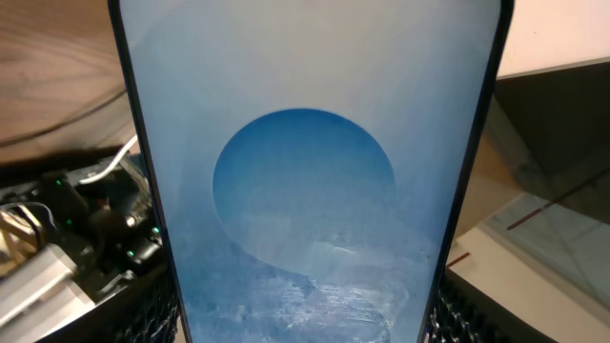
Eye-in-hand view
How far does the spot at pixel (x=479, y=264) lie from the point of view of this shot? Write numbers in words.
Two thousand nine hundred eighty-eight millimetres.
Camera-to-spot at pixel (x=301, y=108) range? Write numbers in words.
Sixty-eight millimetres.
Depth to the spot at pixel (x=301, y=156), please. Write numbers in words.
Seventy-three millimetres.
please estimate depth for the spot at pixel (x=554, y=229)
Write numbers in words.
Two thousand five hundred forty-nine millimetres.
